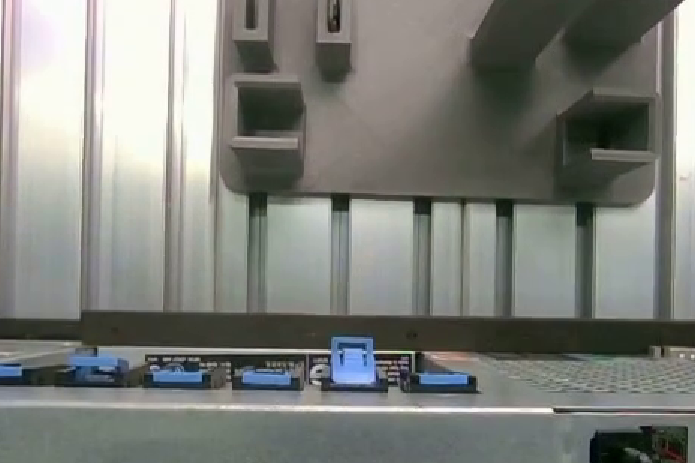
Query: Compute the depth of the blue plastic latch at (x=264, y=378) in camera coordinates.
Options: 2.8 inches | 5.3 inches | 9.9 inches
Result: 5.3 inches
